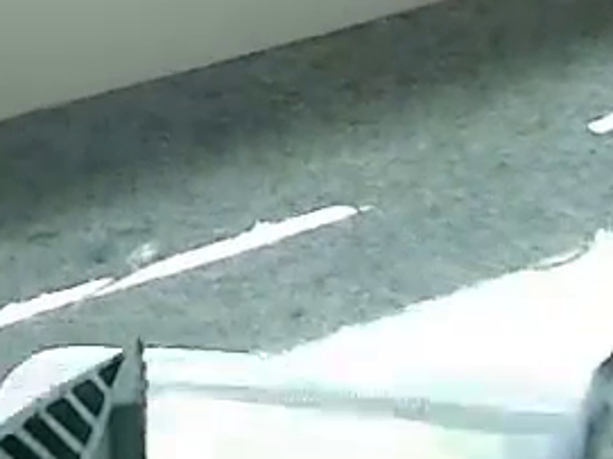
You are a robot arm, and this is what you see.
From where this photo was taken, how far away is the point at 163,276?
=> 43.3 centimetres
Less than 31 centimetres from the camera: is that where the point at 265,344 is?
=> nope
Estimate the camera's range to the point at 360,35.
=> 60.1 centimetres
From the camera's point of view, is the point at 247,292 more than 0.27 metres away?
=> yep
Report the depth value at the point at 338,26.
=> 61.3 centimetres
